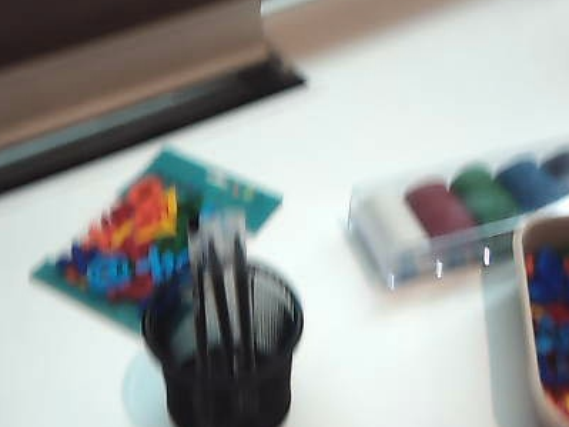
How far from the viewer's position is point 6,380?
1.416ft

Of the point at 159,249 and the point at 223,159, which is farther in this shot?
the point at 223,159

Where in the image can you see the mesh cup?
[226, 379]

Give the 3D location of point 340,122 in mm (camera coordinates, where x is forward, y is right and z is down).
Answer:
(631, 53, -87)

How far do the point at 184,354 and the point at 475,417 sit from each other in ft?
0.637

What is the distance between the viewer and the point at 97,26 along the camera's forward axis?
64.2cm

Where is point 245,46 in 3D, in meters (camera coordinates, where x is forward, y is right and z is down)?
(0.710, -0.042, -0.178)

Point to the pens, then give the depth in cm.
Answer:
(217, 296), 37.0 cm

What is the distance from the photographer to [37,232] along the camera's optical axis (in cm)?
52.7

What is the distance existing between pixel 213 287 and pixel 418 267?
0.184m

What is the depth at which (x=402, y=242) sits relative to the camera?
0.476 m

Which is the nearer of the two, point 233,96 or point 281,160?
point 281,160

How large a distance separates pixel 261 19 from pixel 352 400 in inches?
17.09

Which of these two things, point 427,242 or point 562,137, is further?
point 562,137

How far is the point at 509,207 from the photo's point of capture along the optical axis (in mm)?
506

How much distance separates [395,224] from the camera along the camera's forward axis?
1.601ft

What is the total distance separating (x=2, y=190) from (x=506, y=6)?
0.583 metres

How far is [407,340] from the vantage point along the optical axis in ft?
1.516

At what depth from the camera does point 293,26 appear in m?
0.746
